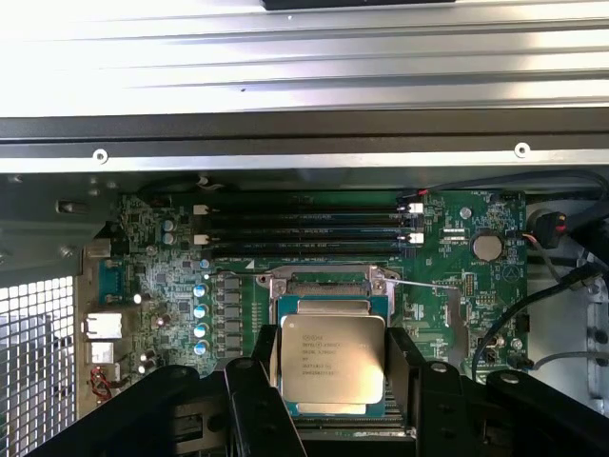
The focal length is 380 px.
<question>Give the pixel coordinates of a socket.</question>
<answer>[329, 286]</answer>
